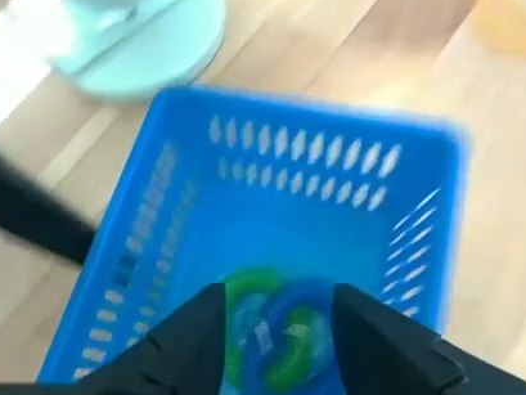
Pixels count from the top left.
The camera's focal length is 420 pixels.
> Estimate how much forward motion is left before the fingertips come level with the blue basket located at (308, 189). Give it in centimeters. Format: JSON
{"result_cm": 8.6}
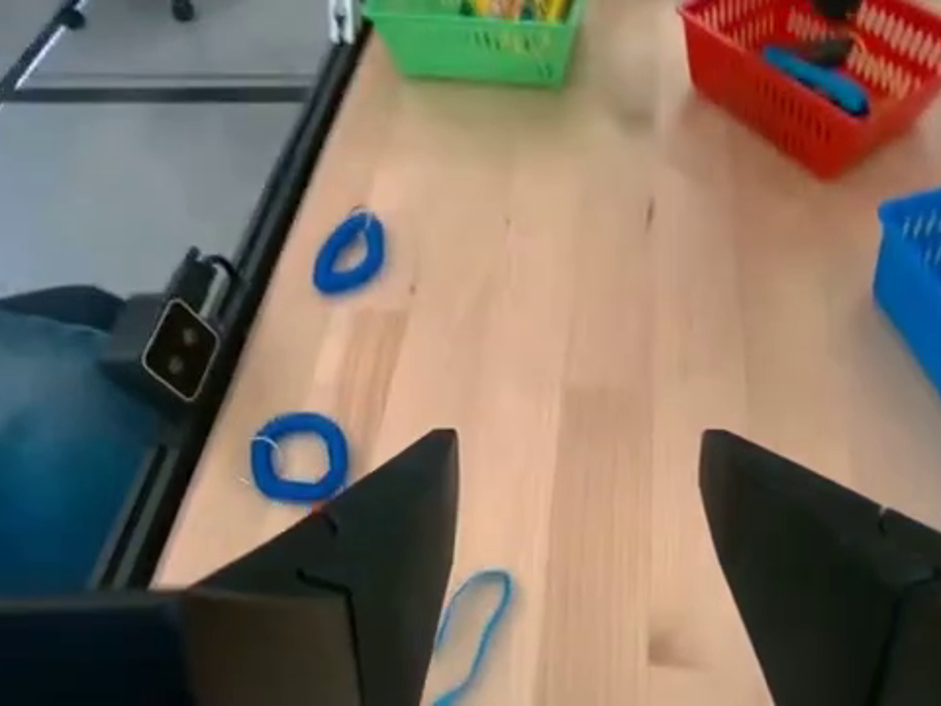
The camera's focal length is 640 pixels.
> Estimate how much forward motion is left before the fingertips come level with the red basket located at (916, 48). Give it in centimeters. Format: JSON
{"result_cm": 34.6}
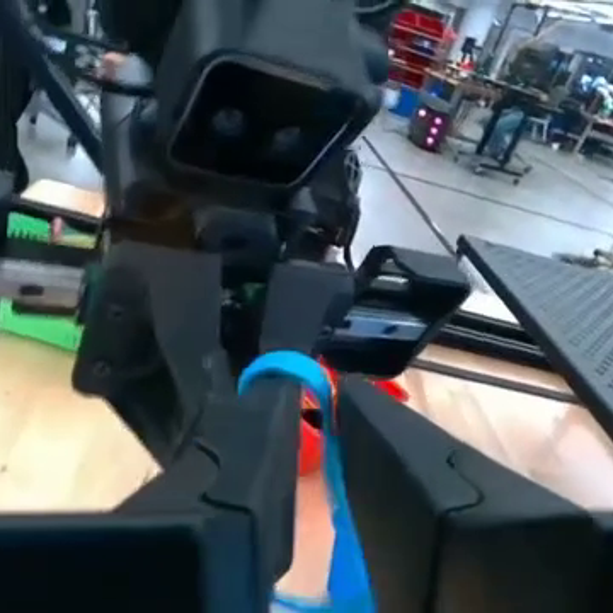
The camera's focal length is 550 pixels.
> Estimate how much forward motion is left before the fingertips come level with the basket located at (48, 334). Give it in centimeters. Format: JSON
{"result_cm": 32.2}
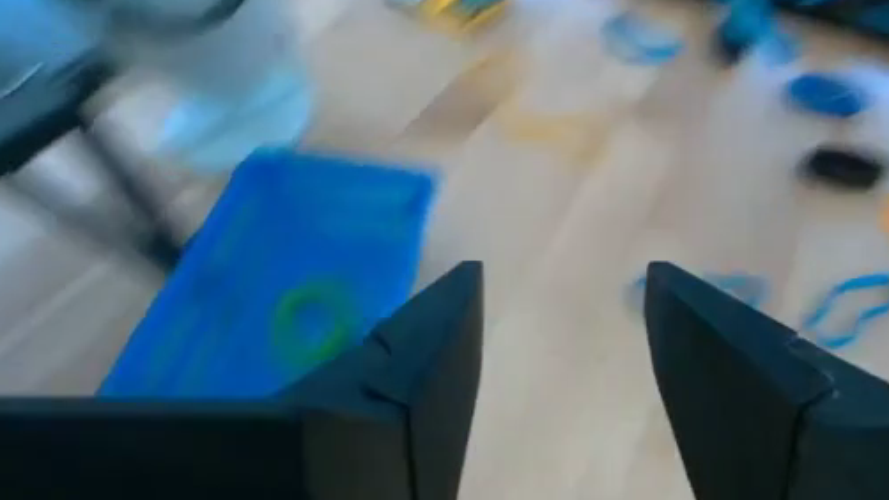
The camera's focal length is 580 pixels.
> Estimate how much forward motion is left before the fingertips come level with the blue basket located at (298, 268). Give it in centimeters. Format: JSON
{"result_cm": 21.1}
